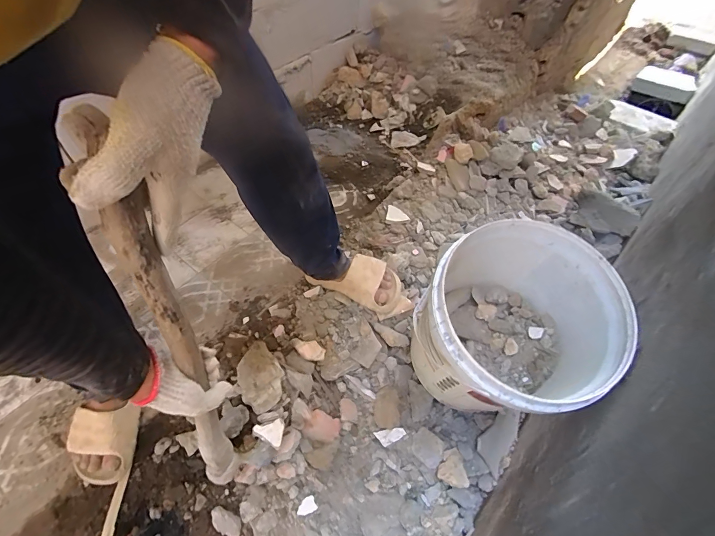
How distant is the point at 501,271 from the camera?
2.455 feet

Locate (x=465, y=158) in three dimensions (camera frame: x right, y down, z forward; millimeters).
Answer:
(339, -342, 1130)

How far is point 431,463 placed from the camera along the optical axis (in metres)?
0.757

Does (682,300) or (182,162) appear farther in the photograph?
(682,300)

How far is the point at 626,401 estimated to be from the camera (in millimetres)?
523

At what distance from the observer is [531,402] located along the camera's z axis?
20.09 inches

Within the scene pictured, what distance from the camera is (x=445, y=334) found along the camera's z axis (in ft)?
1.820

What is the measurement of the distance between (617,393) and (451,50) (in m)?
1.345

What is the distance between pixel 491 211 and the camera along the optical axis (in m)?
1.108

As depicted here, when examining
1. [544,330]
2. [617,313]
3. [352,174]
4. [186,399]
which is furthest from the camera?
[352,174]

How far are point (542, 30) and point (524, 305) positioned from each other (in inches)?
45.53

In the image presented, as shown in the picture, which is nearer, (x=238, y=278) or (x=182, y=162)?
(x=182, y=162)

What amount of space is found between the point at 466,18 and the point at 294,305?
1.412 metres

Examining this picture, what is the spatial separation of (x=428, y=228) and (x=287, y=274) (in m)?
0.431

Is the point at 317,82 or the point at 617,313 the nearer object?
the point at 617,313

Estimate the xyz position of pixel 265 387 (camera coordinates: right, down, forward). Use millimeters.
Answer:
(-193, 251, 758)

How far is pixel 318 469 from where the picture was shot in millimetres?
829

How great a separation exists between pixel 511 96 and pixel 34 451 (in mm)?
1744

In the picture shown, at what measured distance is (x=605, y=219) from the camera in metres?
1.055

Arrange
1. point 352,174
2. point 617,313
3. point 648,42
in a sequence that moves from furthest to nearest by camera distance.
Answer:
point 648,42, point 352,174, point 617,313

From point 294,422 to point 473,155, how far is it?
92.2cm

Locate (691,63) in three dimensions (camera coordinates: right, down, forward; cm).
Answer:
(170.6, -104.9, 184.6)

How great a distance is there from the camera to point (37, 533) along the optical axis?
698mm
